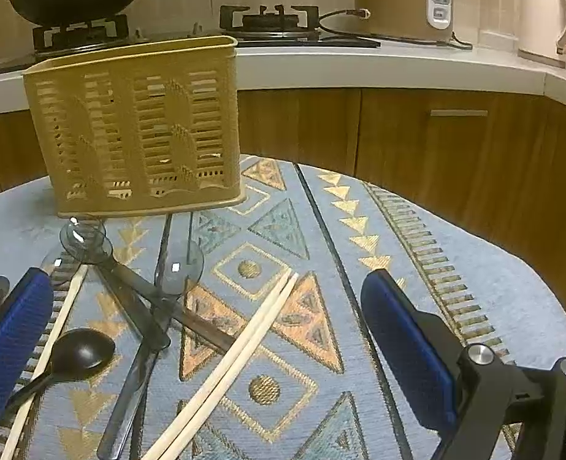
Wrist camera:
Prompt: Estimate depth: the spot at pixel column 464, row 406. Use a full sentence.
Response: Looking through the camera, the spot at pixel column 464, row 406 is about 6.6 cm away.

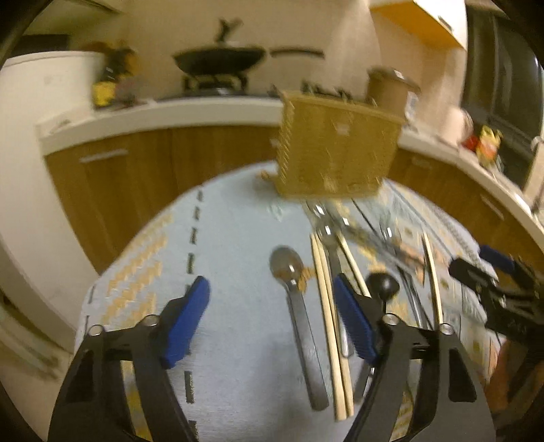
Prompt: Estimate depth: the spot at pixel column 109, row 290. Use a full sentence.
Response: Looking through the camera, the spot at pixel column 109, row 290 is about 15.8 cm away.

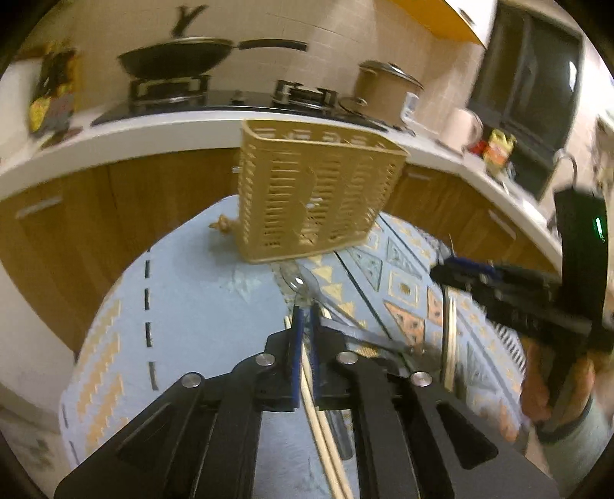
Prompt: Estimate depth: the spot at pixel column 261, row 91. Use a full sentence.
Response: Looking through the camera, the spot at pixel column 261, row 91 is about 77.6 cm away.

